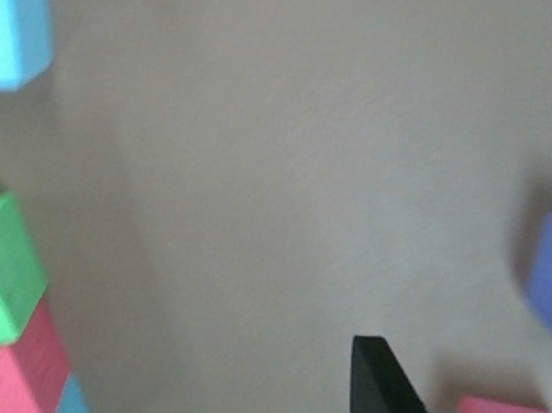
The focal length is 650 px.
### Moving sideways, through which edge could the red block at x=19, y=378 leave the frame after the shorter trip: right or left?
Left.

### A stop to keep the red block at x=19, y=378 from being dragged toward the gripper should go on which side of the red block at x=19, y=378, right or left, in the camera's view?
Right.

